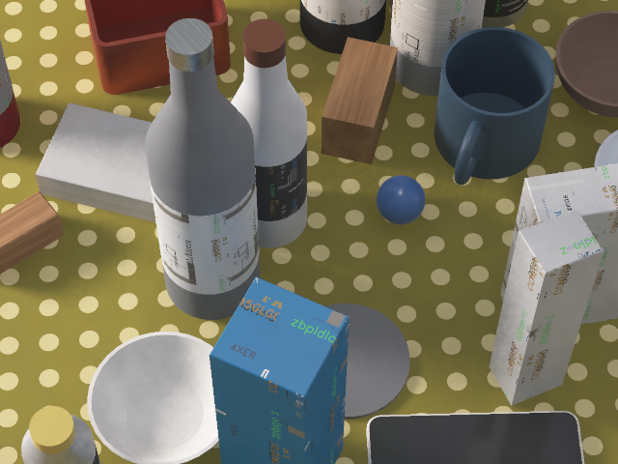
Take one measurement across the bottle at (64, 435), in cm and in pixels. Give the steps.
Real span ≈ 4.6 cm
Opposite edges: (24, 435), (92, 435)
Span in the image = 92 − 24 = 68 px
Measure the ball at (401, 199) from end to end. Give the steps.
Real span ≈ 3.9 cm
Opposite edges: (401, 175), (401, 223)
Span in the image = 223 − 175 = 48 px
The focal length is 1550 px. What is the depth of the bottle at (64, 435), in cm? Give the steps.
Distance from the camera = focal length × real span ÷ span in the image = 1550 × 4.6 ÷ 68 = 104.9 cm
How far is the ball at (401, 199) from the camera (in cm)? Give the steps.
Distance from the camera = focal length × real span ÷ span in the image = 1550 × 3.9 ÷ 48 = 125.9 cm
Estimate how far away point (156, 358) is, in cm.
118.3
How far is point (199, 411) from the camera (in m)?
1.171
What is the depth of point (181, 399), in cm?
117.6
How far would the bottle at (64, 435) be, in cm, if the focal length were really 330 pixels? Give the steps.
Distance from the camera = focal length × real span ÷ span in the image = 330 × 4.6 ÷ 68 = 22.3 cm
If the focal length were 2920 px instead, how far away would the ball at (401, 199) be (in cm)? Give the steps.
Distance from the camera = focal length × real span ÷ span in the image = 2920 × 3.9 ÷ 48 = 237.2 cm
